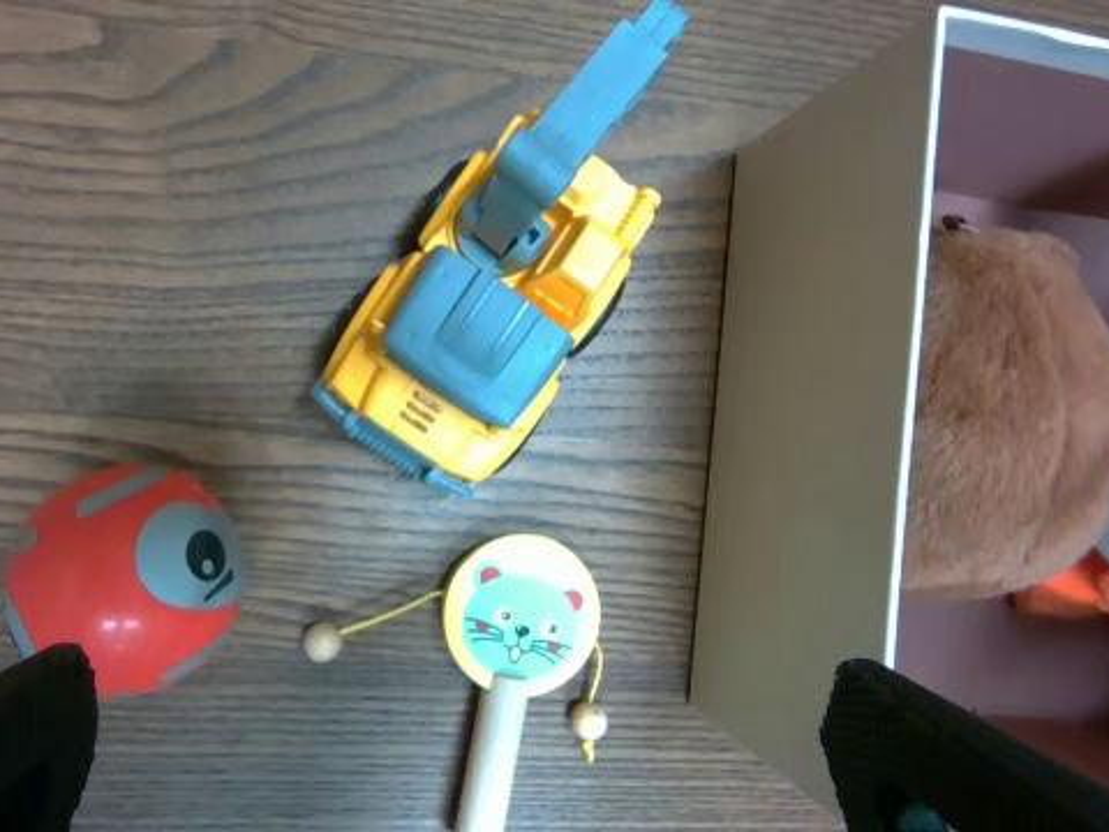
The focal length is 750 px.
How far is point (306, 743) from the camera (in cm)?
23.4
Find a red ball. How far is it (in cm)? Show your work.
Position in the image: (125, 576)
Opposite edges: (124, 468), (124, 694)
Size in pixels = 694 − 468 = 226 px
Real size ≈ 5.5 cm
Distance = focal length × real size ÷ size in pixels = 750 × 5.5 ÷ 226 = 18.3 cm
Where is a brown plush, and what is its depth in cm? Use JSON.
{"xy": [1024, 417], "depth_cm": 18.3}
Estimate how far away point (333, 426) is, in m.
0.24
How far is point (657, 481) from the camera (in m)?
0.26
